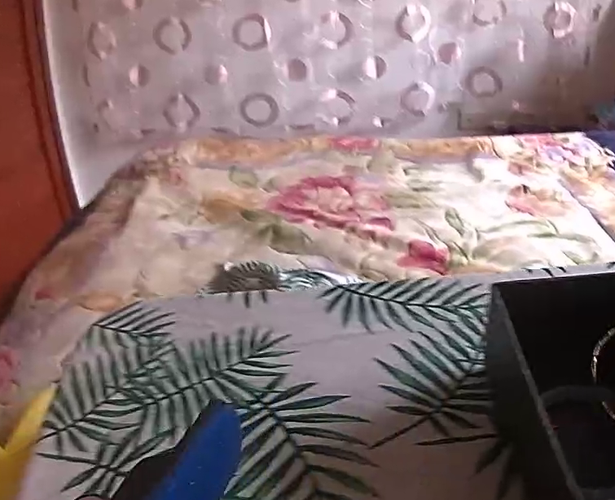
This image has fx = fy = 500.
Please determine how far apart the palm-leaf cloth at pixel (x=314, y=361) and the floral bed at pixel (x=355, y=198) are. Answer: 844mm
How far is the floral bed at pixel (x=355, y=198) from where the picture was taken? Answer: 1100mm
So how far away from us is the palm-leaf cloth at pixel (x=314, y=361) in this picture? Answer: 281mm
Give the depth of the spot at pixel (x=41, y=143) relative to the camera. Answer: 1052mm
Checking: how far is the spot at pixel (x=364, y=439) from my camera right now? Answer: 230mm
distance from camera to the spot at pixel (x=427, y=200)? Answer: 1063mm
Which is farther away in this picture, the spot at pixel (x=451, y=116) or the spot at pixel (x=89, y=353)? Answer: The spot at pixel (x=451, y=116)
Give the depth of the spot at pixel (x=38, y=176) relative to the camera. Answer: 1045mm
